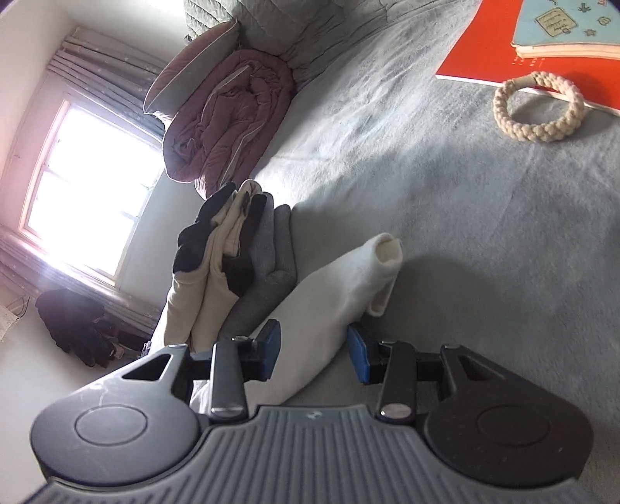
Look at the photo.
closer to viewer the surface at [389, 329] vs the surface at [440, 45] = The surface at [389, 329].
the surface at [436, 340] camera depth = 120mm.
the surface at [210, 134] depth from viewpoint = 786mm.
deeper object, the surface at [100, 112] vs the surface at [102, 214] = The surface at [102, 214].
